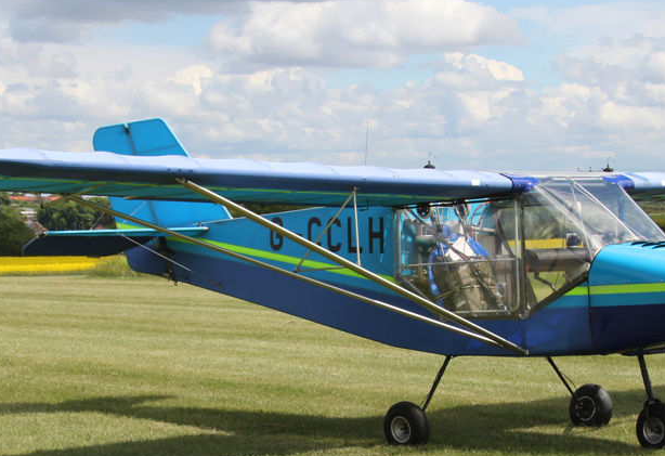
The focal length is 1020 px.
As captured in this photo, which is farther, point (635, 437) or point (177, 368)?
point (177, 368)

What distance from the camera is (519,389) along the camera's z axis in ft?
40.7

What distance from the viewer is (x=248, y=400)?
12007mm

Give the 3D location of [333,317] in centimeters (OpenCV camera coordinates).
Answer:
(1, 95, 1076)

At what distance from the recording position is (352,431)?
10.0m

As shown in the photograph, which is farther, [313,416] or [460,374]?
[460,374]

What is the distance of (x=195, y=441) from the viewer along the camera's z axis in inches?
375

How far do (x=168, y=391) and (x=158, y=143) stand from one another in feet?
10.2

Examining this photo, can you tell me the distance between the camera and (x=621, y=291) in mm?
8463

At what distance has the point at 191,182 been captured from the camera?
26.9 ft

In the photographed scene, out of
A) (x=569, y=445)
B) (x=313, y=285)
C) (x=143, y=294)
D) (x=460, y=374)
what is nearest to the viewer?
(x=569, y=445)

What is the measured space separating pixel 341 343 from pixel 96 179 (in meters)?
10.2

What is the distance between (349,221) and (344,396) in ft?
8.36

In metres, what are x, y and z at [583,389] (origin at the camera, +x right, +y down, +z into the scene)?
(2.50, 1.61, 10.08)

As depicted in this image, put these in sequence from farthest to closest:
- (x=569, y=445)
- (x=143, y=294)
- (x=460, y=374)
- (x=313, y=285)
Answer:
(x=143, y=294), (x=460, y=374), (x=313, y=285), (x=569, y=445)

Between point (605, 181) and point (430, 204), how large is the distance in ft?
5.48

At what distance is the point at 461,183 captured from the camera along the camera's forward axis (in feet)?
30.1

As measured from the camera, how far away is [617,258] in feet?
28.1

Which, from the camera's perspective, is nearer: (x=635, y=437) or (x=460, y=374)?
(x=635, y=437)

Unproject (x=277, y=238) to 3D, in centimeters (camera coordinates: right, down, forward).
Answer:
(-60, 12, 1131)

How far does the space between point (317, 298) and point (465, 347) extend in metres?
1.90

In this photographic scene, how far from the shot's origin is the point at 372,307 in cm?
1038

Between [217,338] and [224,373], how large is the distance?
4.38 meters
